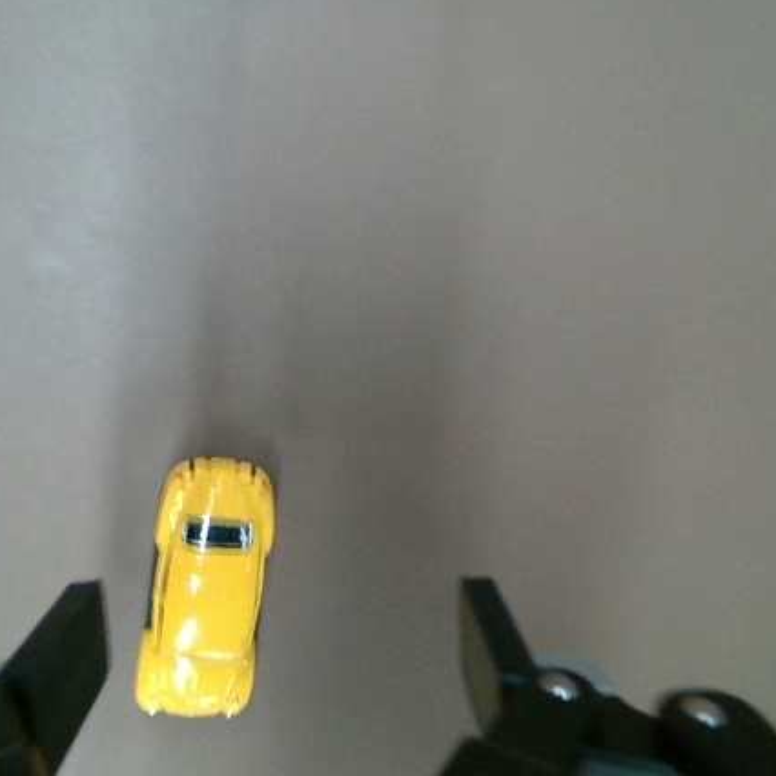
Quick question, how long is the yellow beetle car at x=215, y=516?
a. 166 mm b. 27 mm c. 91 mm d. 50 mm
c
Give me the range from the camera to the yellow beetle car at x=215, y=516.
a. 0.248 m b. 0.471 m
a
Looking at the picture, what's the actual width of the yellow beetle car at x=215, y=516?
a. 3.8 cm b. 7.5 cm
a
